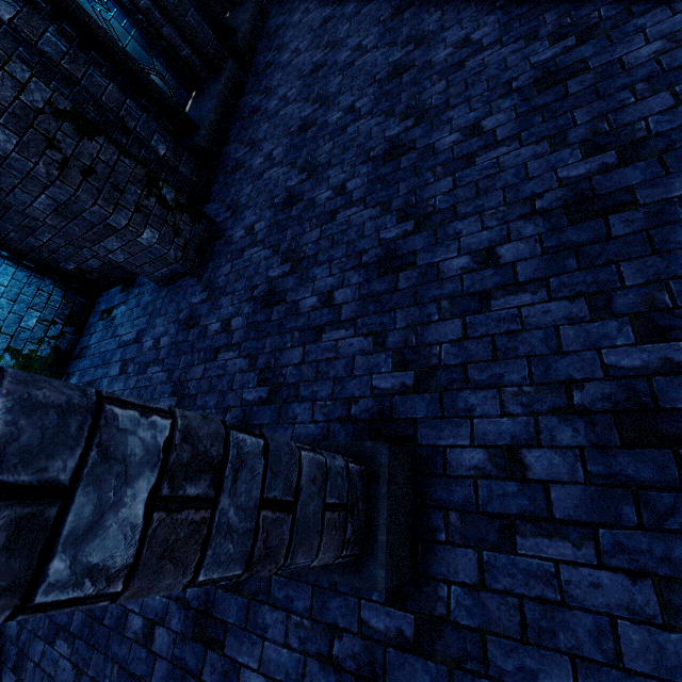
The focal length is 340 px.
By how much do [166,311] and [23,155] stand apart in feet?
7.56

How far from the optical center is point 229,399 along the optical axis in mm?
3605

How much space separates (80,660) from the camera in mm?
3270

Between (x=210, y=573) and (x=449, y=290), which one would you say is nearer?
(x=210, y=573)

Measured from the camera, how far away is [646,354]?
1882 millimetres

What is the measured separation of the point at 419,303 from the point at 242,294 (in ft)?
7.82

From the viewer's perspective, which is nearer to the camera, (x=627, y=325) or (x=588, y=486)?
(x=588, y=486)

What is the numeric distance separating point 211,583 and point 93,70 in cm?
645

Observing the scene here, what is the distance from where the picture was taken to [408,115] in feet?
12.7

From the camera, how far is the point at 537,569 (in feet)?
5.81

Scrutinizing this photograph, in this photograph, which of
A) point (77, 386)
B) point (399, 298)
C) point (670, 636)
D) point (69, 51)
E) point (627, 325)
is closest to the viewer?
point (77, 386)

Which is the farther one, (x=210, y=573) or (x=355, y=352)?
(x=355, y=352)

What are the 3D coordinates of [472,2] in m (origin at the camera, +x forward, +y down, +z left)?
(4.08, -4.05, -1.58)

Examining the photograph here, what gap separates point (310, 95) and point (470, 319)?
16.4 feet

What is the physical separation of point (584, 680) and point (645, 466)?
3.33 feet

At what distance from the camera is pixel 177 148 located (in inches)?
222

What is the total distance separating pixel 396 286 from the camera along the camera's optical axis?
300 cm

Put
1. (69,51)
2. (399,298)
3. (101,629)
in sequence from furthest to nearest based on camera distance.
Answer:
(69,51) → (101,629) → (399,298)

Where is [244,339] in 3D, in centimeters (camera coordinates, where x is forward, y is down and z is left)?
(387, -2, 110)

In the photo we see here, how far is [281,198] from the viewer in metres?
4.66

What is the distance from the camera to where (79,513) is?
30.8 inches

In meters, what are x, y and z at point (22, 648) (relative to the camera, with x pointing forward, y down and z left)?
(3.81, 3.44, 3.56)

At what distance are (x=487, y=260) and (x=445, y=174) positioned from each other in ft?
3.70
